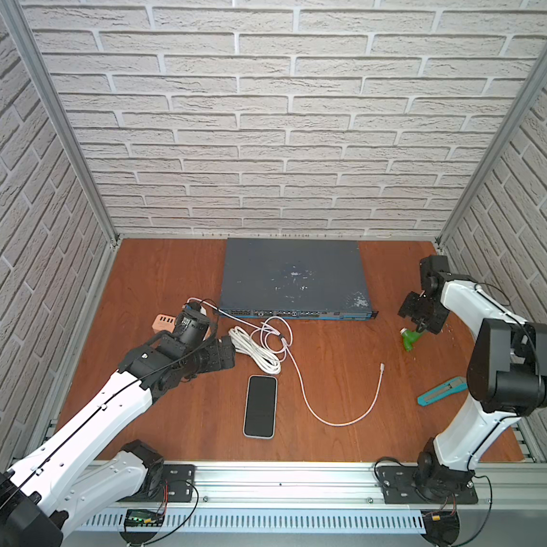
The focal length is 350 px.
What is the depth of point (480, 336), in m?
0.532
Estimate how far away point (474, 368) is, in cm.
54.0
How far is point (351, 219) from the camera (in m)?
1.213
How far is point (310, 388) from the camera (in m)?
0.898
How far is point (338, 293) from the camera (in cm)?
103.2
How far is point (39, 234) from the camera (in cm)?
86.0
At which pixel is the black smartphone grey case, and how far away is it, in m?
(260, 419), 0.836 m
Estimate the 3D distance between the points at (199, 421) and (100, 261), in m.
0.679
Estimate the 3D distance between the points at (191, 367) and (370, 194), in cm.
81.1
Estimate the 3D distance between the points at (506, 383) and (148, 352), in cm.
53.9
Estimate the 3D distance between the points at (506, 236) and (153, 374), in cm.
97.3
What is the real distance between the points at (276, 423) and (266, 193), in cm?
68.1
